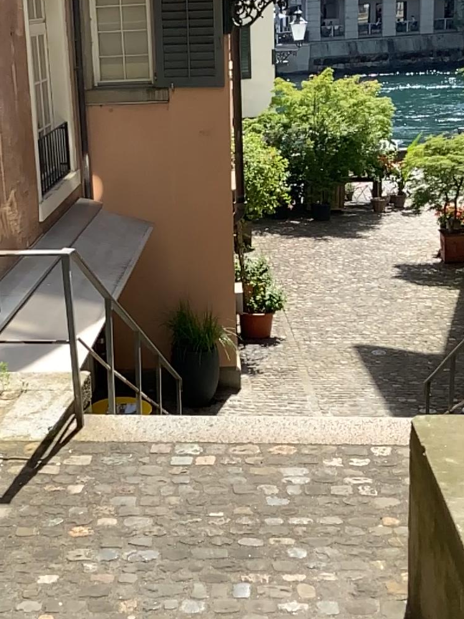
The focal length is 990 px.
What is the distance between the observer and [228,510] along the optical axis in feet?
13.1

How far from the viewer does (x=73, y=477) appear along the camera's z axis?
4.27 metres

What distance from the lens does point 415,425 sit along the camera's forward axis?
3083 millimetres

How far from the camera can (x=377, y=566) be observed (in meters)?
3.60

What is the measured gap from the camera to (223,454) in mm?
4488

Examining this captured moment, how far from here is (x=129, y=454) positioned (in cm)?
448

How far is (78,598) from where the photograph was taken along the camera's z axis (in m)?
3.43
